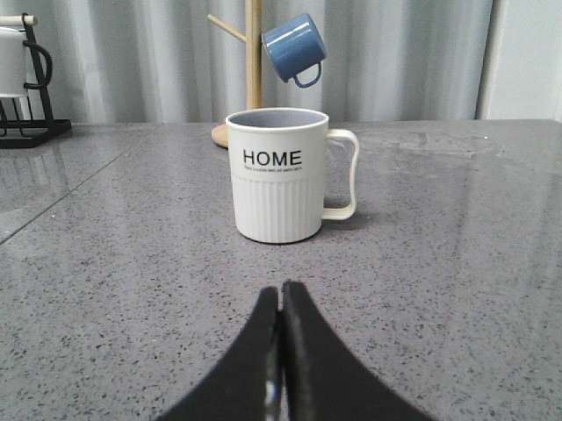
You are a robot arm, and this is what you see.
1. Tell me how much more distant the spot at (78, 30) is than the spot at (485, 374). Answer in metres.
Approximately 0.489 m
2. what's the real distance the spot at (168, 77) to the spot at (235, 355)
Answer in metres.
Approximately 0.726 m
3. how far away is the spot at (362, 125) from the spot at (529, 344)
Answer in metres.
Approximately 0.546 m
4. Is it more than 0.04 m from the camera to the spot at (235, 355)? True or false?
True
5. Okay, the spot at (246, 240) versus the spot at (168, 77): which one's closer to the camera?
The spot at (246, 240)
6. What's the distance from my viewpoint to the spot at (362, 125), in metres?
Approximately 0.737 m
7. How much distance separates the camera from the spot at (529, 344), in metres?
Approximately 0.232 m
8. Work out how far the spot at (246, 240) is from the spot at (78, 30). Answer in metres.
Approximately 0.561 m
